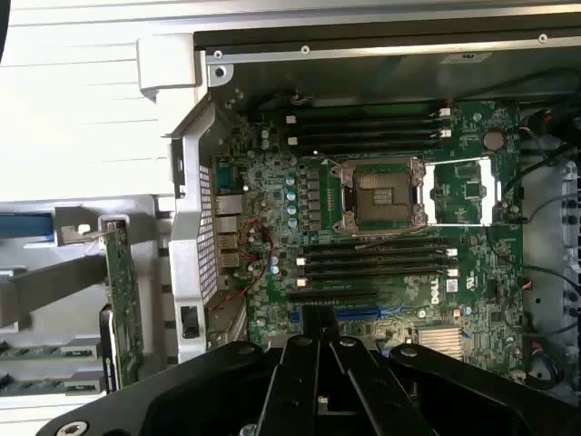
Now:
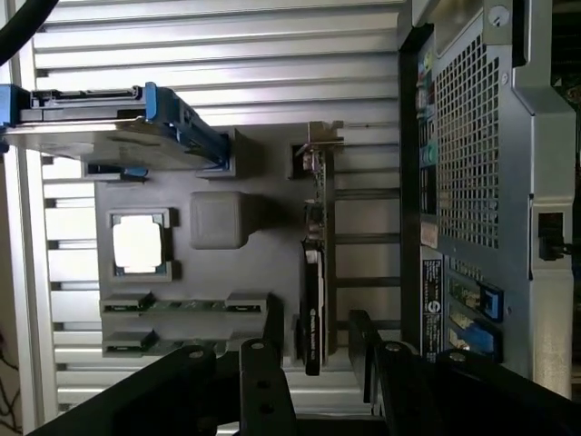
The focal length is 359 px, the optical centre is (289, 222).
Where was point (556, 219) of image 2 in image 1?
[193, 310]
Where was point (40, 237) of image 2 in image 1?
out of view
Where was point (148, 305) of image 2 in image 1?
[0, 352]
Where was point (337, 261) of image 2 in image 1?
[164, 308]
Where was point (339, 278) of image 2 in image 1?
[168, 322]
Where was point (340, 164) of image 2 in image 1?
[163, 228]
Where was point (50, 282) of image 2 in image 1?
out of view
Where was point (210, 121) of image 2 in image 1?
[52, 193]
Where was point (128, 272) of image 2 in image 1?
out of view
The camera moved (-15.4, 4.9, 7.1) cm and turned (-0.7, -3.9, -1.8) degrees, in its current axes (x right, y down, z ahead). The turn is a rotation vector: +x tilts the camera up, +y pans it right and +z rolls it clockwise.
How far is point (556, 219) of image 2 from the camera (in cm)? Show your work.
Same point in image 1: (193, 310)
Lens distortion: small
Corrected for the turn = (193, 310) rotated by (0.7, 3.9, 1.8) degrees = (216, 301)
Parallax in x = 216 - 556 = -340 px
Pixels from centre = 216 - 289 = -73 px
Depth = (focal length * move right - pixels from centre * move ahead) / parallax = (359 * (-15.4) - (-73) * 7.1) / (-340) = (-5528.6 - (-518.3)) / (-340) = -5010.3 / (-340) = 14.7 cm
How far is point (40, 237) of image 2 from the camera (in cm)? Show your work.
Same point in image 1: out of view, so can't triangulate
Depth ~ 33.7 cm
